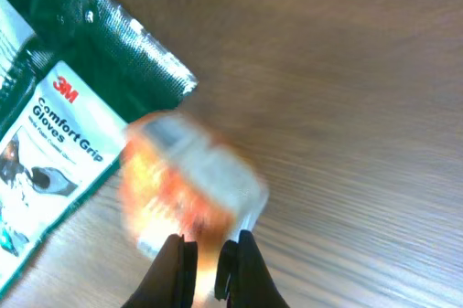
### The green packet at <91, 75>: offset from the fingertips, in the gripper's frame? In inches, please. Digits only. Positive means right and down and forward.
[-2.2, -1.4, 3.7]

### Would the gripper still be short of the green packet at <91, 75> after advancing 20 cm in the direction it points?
nope

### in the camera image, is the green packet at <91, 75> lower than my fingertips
nope

